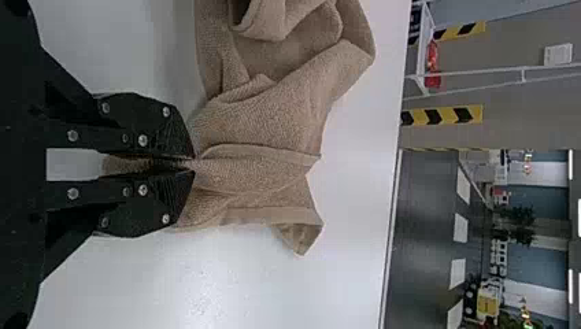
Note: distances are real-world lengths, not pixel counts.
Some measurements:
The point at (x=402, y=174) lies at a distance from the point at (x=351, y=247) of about 294 cm.
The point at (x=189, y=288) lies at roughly 25 cm from the camera.
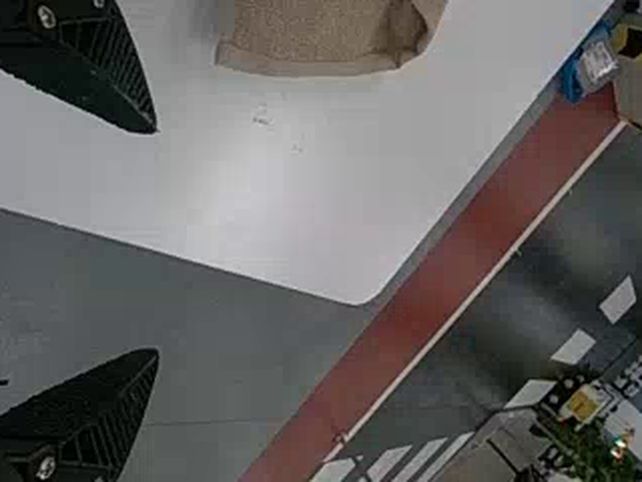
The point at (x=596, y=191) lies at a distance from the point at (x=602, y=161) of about 35 cm.
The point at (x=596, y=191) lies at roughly 314 cm from the camera.
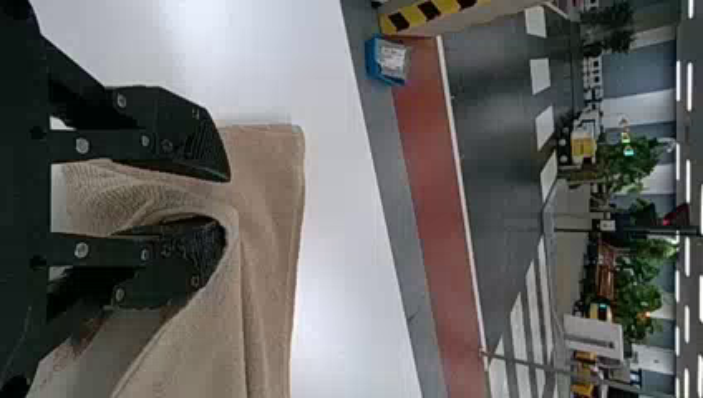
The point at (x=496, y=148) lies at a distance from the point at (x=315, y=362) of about 398 cm.
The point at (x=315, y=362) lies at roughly 45 cm from the camera.
